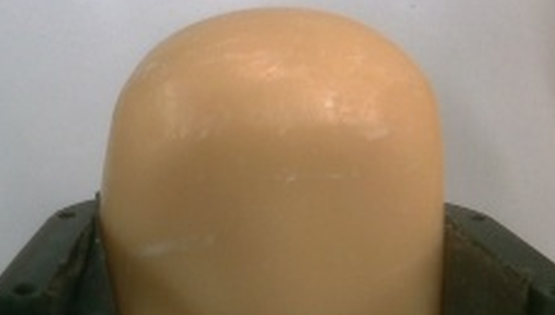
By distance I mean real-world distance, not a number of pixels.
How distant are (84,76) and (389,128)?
0.276ft

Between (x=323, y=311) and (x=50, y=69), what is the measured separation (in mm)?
94

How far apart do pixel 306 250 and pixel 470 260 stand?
26 millimetres

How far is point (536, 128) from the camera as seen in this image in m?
0.14

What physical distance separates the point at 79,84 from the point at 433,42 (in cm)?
8.7

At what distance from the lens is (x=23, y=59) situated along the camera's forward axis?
0.421 ft

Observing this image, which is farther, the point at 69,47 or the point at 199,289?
the point at 69,47

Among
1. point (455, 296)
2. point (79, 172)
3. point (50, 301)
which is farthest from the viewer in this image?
point (79, 172)

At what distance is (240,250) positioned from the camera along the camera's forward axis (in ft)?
0.24

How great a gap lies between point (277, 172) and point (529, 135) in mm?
90

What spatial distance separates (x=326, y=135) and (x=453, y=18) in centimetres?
7.8

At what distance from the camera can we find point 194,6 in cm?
13.1

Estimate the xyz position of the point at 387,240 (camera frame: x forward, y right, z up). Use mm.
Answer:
(78, 16, -12)

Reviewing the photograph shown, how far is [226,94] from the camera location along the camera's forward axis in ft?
0.23

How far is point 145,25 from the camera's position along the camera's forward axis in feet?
0.43

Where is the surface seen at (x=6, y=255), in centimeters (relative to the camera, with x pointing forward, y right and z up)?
(12.7, -7.0, -2.5)

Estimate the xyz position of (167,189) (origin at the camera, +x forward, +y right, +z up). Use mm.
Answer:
(72, -15, -4)

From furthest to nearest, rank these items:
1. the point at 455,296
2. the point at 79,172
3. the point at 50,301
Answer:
the point at 79,172, the point at 455,296, the point at 50,301

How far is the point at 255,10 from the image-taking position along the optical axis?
81 millimetres

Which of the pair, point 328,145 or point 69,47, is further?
point 69,47

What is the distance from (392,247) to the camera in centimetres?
7.9

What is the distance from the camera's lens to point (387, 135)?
0.250 ft
